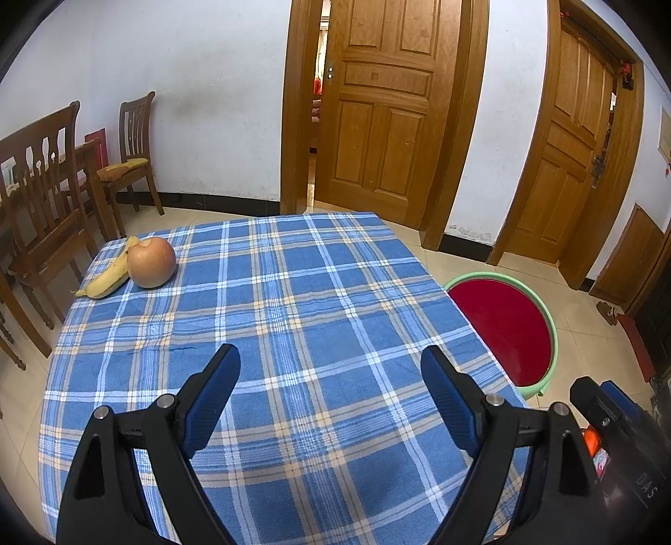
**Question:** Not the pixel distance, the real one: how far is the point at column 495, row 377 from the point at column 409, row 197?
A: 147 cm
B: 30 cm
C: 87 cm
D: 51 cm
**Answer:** A

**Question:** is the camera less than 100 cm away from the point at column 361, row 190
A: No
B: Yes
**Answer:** A

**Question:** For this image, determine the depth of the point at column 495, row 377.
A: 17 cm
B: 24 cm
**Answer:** B

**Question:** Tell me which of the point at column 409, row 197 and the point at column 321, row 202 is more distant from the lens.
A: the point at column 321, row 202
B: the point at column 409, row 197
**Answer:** A

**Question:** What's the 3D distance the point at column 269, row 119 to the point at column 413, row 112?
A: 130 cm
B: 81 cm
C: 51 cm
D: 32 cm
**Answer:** B

